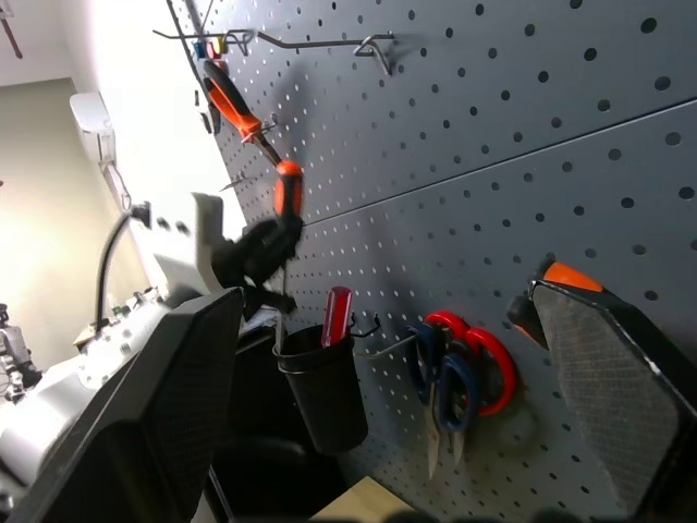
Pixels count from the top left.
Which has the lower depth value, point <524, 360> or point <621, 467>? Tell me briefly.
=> Point <621, 467> is in front.
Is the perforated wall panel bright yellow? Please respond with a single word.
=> No
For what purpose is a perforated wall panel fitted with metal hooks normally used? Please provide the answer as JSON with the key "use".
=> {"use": "hanging and organizing tools"}
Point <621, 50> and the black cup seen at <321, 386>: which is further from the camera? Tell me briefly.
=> The black cup seen at <321, 386> sits farther back.
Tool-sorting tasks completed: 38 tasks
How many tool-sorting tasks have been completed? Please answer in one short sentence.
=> A total of 38 tool-sorting tasks have been completed.
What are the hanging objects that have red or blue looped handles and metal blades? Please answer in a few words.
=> Pairs of scissors
